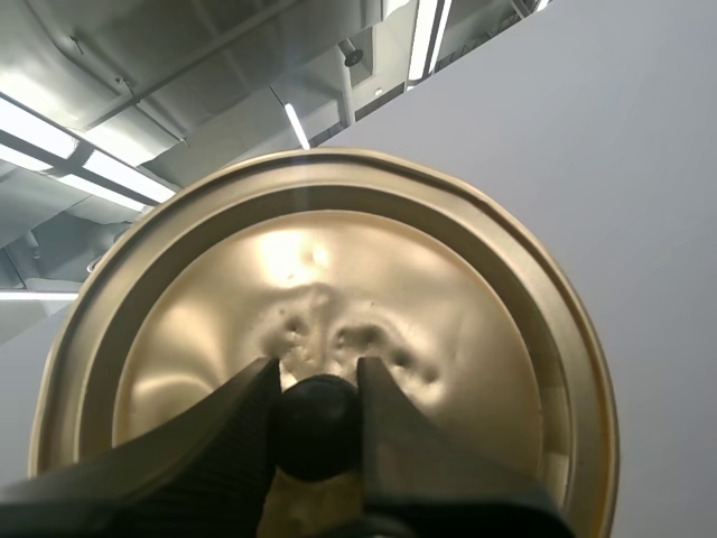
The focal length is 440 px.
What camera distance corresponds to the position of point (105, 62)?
1.175 metres

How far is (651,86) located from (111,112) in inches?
57.92

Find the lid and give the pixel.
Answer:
[337,270]

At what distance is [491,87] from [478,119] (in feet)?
0.111

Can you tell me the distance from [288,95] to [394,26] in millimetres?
505

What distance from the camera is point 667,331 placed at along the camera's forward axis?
34.3 cm

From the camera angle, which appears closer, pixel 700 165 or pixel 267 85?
pixel 700 165

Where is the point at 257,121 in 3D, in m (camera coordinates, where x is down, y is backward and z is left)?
(-0.590, -1.751, 0.441)

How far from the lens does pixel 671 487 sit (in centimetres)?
33.9

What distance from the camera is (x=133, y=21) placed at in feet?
3.580

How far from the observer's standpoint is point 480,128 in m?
0.399

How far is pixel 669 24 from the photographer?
399 millimetres

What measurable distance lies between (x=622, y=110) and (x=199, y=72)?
1.310 metres

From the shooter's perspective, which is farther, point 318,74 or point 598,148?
point 318,74

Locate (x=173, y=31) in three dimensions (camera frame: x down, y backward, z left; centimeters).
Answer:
(-63.9, -116.7, 52.4)

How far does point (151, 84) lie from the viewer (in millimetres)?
1323

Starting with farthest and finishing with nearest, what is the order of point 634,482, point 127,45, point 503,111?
1. point 127,45
2. point 503,111
3. point 634,482

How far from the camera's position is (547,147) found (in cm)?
38.9
